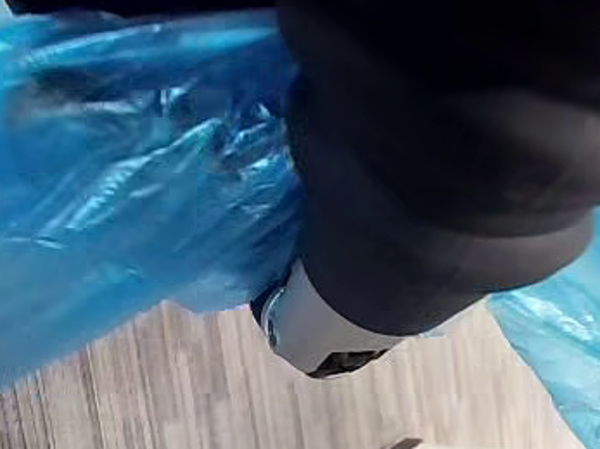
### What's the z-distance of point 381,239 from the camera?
0.078 meters

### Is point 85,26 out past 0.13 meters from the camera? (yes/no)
no

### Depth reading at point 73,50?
0.082 meters

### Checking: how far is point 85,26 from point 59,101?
0.012 meters

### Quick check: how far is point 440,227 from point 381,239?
0.010 meters

